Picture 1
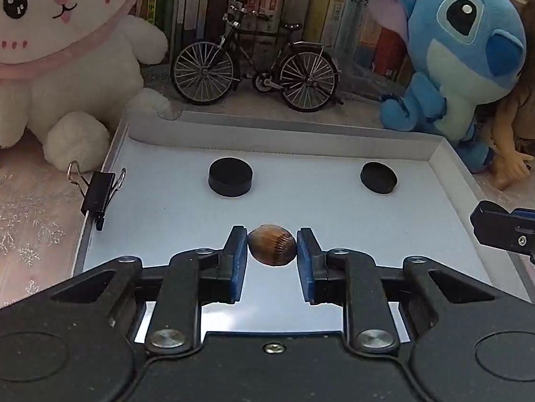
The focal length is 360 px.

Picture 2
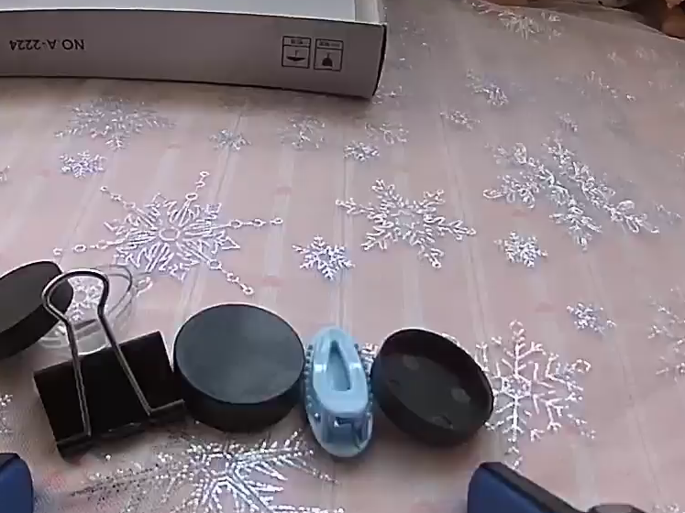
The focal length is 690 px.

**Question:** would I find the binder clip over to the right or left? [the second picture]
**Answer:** left

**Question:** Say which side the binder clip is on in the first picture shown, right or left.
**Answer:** left

